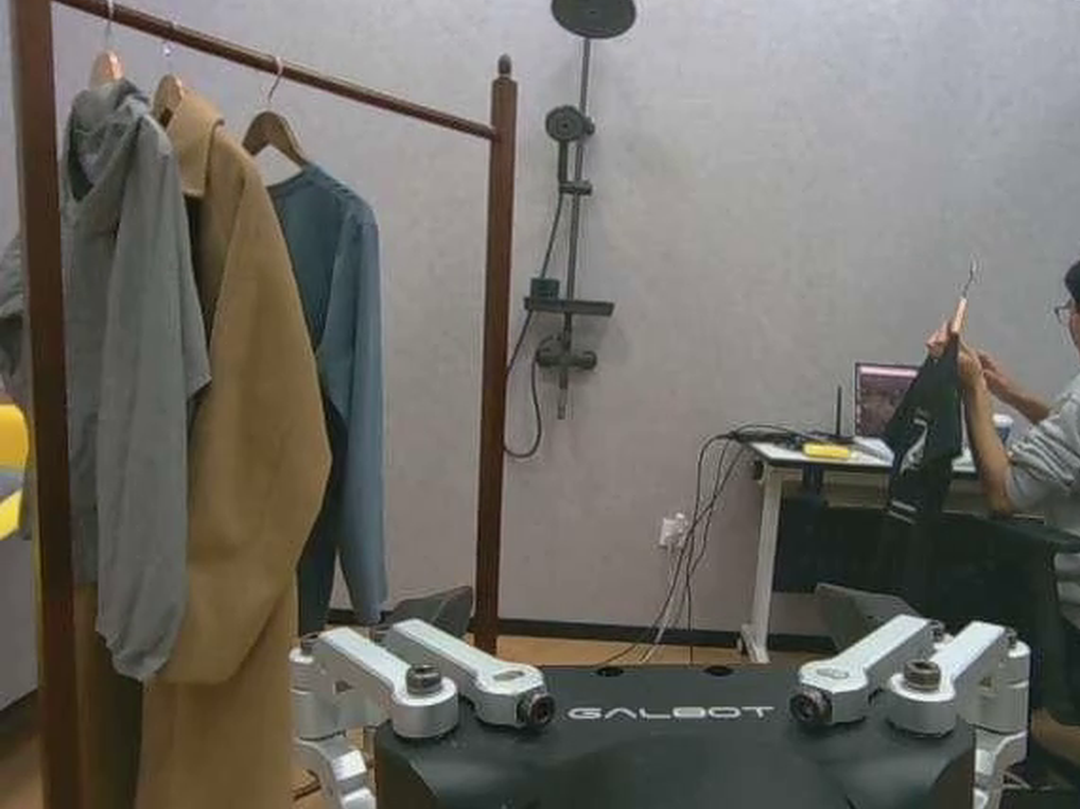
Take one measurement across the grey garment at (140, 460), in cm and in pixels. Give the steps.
Physical size ≈ 70.8 cm
Opposite edges: (128, 81), (147, 676)
Size in the image = √((147 − 128)² + (676 − 81)²) = 595 px
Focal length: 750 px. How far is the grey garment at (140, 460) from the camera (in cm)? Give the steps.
Distance = focal length × physical size / size in the image = 750 × 70.8 / 595 = 89.2 cm
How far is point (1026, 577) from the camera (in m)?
1.415
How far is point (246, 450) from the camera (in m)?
0.922
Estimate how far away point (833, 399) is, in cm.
247.4
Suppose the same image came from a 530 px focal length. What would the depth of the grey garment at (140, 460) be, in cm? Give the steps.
Distance = focal length × physical size / size in the image = 530 × 70.8 / 595 = 63.1 cm
